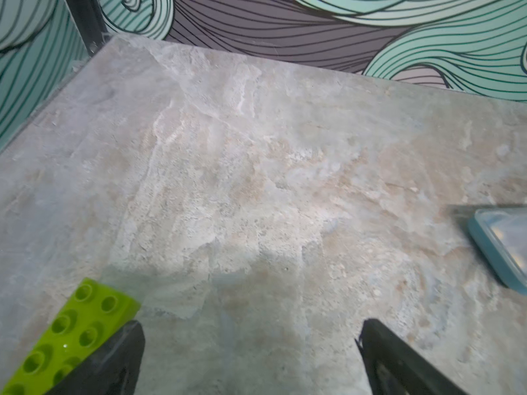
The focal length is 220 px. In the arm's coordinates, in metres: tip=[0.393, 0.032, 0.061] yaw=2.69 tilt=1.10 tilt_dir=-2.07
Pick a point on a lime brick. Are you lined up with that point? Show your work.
Lime brick: pixel (77, 335)
Going straight down, the gripper lands at: (244, 340)
Error right in the image ≈ -0.093 m
Error up in the image ≈ 0.001 m
Image right, in the arm's axes = (cos(yaw), sin(yaw)) = (cos(2.69), sin(2.69)) = (-0.900, 0.436)
Image up, in the arm's axes = (-sin(yaw), cos(yaw)) = (-0.436, -0.900)
Move = error right × image right + error up × image up = -0.093 × (-0.900, 0.436) + 0.001 × (-0.436, -0.900) = (0.083, -0.041) m
Goal = tip + move = (0.393, 0.032) + (0.083, -0.041) = (0.476, -0.009) m
Length of the move = √(0.083² + (-0.041)²) = 0.093 m
Lined up (within 0.02 m)? 0.093 ≥ 0.02, so no
